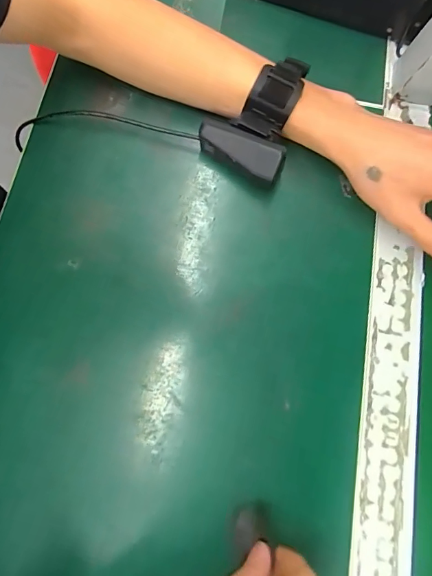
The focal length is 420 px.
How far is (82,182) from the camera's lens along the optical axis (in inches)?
13.47

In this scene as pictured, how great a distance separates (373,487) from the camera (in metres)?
0.34

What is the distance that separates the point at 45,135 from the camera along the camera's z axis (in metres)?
0.34

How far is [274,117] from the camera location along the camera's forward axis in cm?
29.5

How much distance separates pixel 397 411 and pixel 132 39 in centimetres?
33.6

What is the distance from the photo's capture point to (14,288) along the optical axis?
33.6 centimetres

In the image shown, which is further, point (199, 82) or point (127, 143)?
point (127, 143)

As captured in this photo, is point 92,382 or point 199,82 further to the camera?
point 92,382

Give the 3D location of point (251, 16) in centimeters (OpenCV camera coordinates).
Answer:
(3.5, -27.4, 36.4)

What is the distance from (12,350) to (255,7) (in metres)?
0.36

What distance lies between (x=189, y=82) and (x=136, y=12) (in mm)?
63

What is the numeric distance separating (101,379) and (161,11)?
28.5 centimetres

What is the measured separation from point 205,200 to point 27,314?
0.16 meters

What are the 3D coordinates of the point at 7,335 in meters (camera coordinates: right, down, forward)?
(-0.155, 0.027, 0.337)

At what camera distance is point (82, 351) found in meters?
0.35

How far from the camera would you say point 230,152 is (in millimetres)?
304

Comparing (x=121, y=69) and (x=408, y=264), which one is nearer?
(x=121, y=69)

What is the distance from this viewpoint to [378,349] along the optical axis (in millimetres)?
339

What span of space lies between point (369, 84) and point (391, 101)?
0.07 meters

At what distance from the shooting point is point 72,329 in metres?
0.35

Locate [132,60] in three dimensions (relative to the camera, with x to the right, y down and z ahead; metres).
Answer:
(-0.064, -0.175, 0.287)
